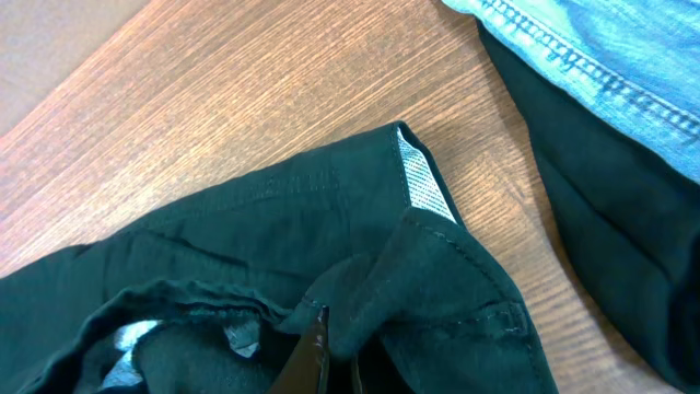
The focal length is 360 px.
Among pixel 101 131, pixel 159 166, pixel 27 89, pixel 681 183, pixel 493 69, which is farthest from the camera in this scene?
pixel 27 89

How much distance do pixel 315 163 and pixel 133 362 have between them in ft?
0.525

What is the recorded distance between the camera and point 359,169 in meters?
0.179

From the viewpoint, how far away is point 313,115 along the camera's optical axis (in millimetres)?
219

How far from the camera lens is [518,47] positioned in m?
0.170

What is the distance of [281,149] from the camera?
0.728 ft

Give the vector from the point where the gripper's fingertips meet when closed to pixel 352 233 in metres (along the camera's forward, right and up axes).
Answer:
(0.085, 0.003, 0.016)

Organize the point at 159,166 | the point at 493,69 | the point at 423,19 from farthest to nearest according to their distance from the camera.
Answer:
the point at 159,166 > the point at 423,19 > the point at 493,69

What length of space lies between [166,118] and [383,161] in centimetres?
18.6

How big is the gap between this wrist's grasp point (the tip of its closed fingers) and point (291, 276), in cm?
10.2

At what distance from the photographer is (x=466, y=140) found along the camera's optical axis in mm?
181

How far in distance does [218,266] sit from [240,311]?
0.029m

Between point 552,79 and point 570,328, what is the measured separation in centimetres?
11.0

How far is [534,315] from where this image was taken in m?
0.152

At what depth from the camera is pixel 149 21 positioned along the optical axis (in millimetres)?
305

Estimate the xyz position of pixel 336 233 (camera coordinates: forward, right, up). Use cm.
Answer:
(18.4, -0.5, -2.0)

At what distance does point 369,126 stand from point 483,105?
0.062m

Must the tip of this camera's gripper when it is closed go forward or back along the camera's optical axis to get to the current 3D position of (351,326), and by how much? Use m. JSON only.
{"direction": "back", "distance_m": 0.017}

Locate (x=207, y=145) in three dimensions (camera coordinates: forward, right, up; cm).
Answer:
(24.6, -9.7, 3.5)

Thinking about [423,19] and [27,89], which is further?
[27,89]

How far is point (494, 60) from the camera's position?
181mm

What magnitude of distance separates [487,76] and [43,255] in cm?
35.1

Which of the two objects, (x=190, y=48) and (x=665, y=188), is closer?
(x=665, y=188)

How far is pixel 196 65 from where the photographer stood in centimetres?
27.0

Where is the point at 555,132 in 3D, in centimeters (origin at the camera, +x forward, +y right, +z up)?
(15.8, 9.3, 2.8)

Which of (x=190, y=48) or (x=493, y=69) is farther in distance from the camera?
(x=190, y=48)

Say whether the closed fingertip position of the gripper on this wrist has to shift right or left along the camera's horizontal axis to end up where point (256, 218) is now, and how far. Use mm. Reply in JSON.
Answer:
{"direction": "left", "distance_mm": 51}
